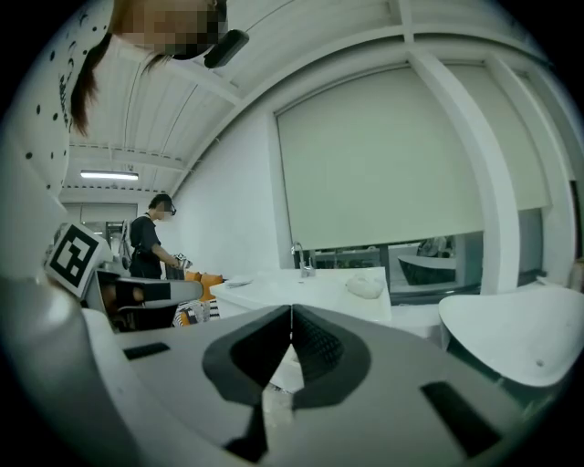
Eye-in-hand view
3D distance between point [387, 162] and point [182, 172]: 134.9 inches
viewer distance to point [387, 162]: 31.3 inches
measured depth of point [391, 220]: 32.0 inches
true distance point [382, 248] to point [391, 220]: 8.3 inches
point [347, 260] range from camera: 61.4 inches
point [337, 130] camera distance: 38.2 inches
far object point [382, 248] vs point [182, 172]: point [182, 172]
